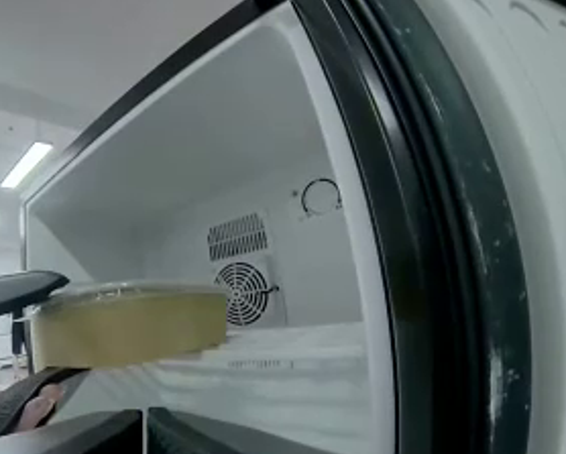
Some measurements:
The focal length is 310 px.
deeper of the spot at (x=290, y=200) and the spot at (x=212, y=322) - the spot at (x=290, y=200)
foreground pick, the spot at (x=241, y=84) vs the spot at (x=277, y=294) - the spot at (x=241, y=84)
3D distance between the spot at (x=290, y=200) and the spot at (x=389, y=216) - 10.7 in
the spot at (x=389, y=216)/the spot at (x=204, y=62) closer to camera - the spot at (x=389, y=216)
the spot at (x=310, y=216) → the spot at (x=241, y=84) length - 7.2 in
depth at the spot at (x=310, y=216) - 14.4 in
